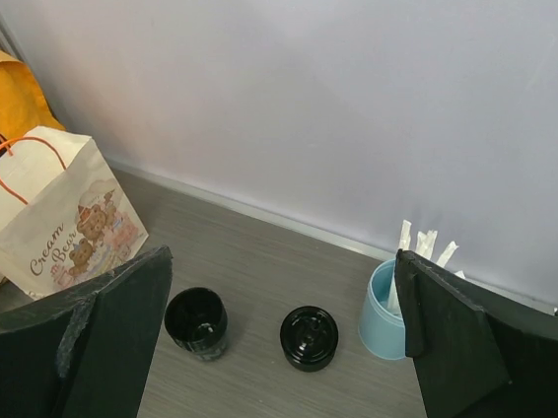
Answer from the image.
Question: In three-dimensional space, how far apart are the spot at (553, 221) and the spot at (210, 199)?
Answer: The distance from the spot at (553, 221) to the spot at (210, 199) is 66.3 cm.

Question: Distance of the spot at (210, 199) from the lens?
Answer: Judging by eye, the spot at (210, 199) is 89.6 cm from the camera.

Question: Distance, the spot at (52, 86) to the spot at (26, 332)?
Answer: The distance from the spot at (52, 86) to the spot at (26, 332) is 99.0 cm.

